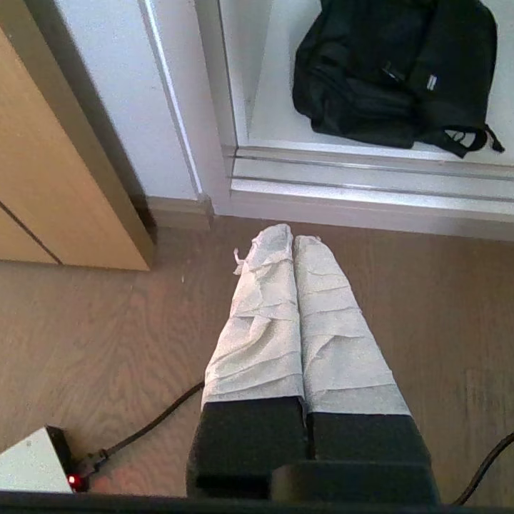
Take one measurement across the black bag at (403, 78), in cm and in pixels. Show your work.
Actual size: about 34.7 cm
Endpoints: (293, 78), (492, 78)
Apparent size = 492 - 293 = 199 px
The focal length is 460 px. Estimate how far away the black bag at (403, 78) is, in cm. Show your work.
Depth = focal length * actual size / apparent size = 460 * 34.7 / 199 = 80.2 cm
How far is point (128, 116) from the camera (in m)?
0.586
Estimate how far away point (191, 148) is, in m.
0.651
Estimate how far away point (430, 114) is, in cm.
73.6
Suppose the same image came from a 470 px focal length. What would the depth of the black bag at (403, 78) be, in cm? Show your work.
Depth = focal length * actual size / apparent size = 470 * 34.7 / 199 = 82.0 cm
